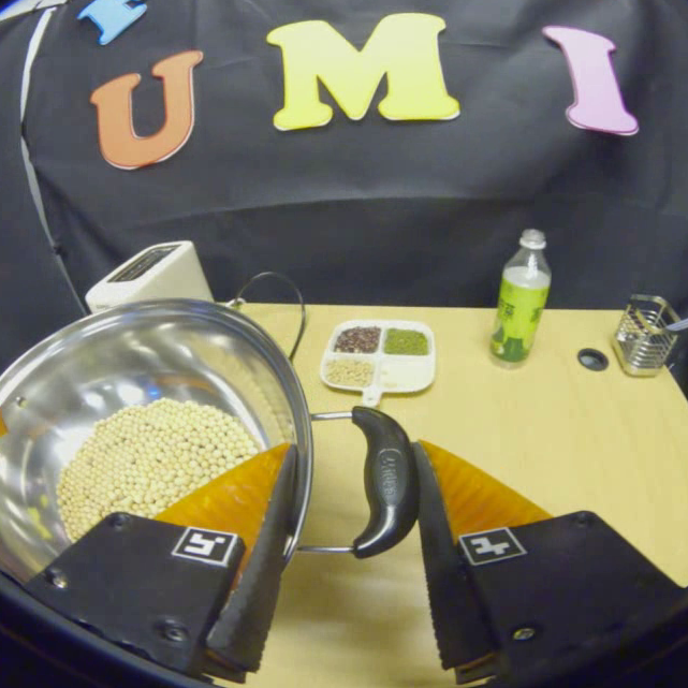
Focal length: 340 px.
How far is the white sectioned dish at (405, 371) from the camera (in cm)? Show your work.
Real size ≈ 16.4 cm
Edges: (320, 363), (435, 363)
Size in pixels = 435 − 320 = 115 px
Depth = focal length × real size / size in pixels = 340 × 16.4 / 115 = 48.5 cm
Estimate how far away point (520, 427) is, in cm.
36.2
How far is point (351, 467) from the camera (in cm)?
34.1
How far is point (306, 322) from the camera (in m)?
0.598
